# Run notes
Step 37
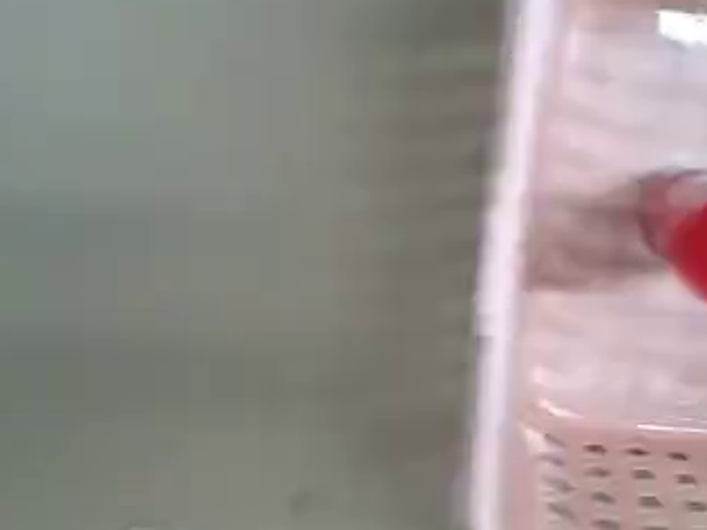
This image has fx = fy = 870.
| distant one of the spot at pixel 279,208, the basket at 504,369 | The spot at pixel 279,208. |
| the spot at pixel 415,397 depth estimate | 48.3 centimetres. |
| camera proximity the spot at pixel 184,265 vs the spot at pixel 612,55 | The spot at pixel 612,55. |
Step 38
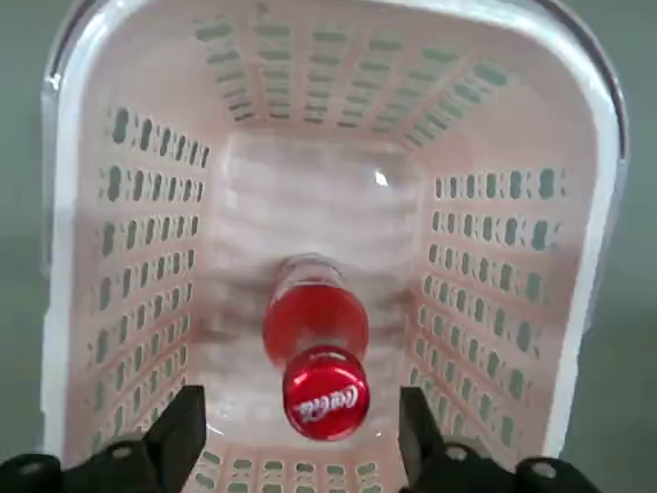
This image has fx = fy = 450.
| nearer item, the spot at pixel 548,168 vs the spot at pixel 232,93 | The spot at pixel 548,168. |
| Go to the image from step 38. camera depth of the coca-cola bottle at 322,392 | 13.9 centimetres. |
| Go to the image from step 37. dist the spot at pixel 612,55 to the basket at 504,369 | 20.7 centimetres. |
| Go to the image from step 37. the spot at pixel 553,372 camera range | 46.3 centimetres. |
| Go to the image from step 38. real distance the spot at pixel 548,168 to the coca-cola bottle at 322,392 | 12.9 centimetres. |
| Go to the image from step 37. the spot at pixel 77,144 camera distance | 48.7 centimetres. |
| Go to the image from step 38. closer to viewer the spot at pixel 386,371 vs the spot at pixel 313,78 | The spot at pixel 313,78. |
